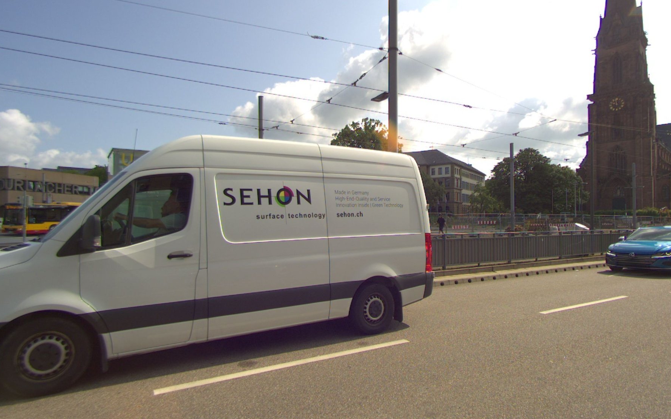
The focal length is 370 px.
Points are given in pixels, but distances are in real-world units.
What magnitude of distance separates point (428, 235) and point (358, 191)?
1394 millimetres

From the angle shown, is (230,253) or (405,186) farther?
(405,186)

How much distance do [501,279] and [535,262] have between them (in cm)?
312

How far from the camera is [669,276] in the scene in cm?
1013

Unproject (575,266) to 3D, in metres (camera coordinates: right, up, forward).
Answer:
(8.13, -1.87, 12.54)

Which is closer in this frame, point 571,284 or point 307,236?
point 307,236

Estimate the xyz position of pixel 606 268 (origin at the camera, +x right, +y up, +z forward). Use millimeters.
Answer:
(8857, -1847, 12061)

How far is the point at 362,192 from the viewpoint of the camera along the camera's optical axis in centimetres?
524

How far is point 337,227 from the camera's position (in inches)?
195

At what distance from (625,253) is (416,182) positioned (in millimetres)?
11096

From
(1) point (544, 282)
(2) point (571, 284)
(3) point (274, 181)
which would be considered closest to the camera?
(3) point (274, 181)

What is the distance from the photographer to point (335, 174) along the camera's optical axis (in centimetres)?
509

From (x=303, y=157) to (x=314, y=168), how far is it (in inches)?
7.7

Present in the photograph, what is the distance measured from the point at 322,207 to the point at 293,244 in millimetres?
615

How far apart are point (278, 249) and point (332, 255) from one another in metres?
0.74

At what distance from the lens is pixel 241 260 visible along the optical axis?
4.26 m

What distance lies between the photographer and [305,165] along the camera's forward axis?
192 inches

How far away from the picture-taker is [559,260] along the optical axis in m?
12.9

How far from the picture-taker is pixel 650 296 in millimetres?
7525

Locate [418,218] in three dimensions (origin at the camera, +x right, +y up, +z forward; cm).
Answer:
(128, -13, 570)

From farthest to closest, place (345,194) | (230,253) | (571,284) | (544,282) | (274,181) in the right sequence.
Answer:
(544,282), (571,284), (345,194), (274,181), (230,253)

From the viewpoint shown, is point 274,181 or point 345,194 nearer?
point 274,181

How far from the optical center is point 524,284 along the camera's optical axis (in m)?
9.23
